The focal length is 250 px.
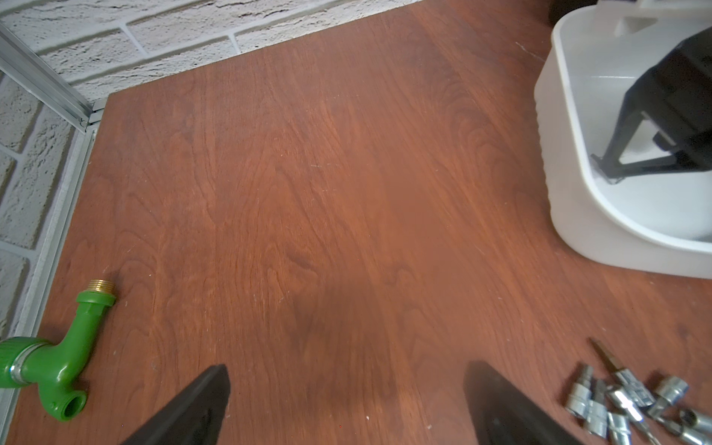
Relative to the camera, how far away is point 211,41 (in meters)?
0.411

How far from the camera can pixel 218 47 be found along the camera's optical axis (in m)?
0.420

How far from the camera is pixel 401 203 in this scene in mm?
261

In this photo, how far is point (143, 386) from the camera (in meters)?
0.211

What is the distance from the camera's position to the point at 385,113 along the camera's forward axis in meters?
0.321

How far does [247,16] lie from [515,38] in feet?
1.313

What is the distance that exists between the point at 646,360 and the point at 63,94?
0.765 m

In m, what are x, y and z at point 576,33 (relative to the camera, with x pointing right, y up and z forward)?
(0.234, 0.188, 0.277)

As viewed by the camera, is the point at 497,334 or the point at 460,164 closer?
the point at 497,334

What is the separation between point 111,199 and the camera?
0.311 meters

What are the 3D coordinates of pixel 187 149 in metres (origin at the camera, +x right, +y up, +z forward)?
(-0.225, 0.091, 0.334)

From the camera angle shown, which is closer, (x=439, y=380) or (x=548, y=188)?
(x=439, y=380)

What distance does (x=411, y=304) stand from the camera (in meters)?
0.218

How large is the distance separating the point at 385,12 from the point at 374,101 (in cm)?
20.3

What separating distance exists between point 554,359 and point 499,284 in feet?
0.196

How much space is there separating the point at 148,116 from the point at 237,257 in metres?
0.295

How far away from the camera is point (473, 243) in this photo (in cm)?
23.5

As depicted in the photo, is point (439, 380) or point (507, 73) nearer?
point (439, 380)

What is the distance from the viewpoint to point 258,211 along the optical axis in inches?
10.88

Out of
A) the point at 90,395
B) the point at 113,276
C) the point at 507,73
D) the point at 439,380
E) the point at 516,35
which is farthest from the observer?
the point at 516,35

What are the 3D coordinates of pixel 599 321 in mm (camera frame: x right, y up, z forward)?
(189, -72, 199)

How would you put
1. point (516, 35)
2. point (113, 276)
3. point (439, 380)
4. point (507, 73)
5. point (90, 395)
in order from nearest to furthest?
point (439, 380) → point (90, 395) → point (113, 276) → point (507, 73) → point (516, 35)

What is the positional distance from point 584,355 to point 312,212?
252 millimetres
